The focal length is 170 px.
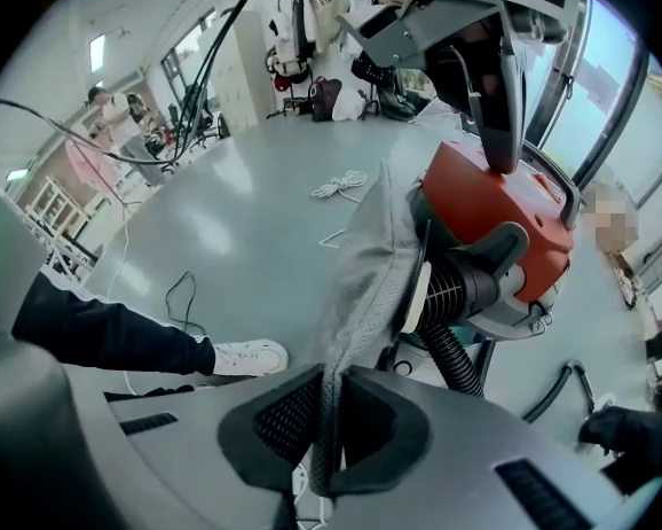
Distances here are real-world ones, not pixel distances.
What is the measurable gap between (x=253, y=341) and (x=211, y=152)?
6.136 feet

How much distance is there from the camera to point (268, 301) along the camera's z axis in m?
0.502

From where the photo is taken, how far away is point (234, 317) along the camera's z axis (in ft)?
1.574

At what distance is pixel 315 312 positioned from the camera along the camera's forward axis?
47.6 cm

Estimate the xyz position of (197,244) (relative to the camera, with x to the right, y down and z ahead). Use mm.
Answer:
(-584, -98, 656)

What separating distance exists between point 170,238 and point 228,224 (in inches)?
14.84

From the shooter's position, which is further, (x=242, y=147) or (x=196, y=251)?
(x=242, y=147)

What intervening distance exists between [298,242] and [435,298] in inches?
20.76

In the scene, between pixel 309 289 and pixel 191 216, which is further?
pixel 191 216

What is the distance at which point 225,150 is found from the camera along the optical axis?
1283 mm

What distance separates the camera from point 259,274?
55.3 cm

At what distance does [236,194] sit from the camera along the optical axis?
0.826 m

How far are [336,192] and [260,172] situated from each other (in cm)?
51.9

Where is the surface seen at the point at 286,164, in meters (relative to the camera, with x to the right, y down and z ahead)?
(-0.258, -0.597, 0.951)

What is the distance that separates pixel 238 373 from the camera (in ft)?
1.136

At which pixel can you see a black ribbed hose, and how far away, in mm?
[457, 351], 154 mm

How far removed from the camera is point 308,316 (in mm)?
472

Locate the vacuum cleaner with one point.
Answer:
(509, 207)

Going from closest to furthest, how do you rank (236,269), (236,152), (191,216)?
(236,269) → (191,216) → (236,152)
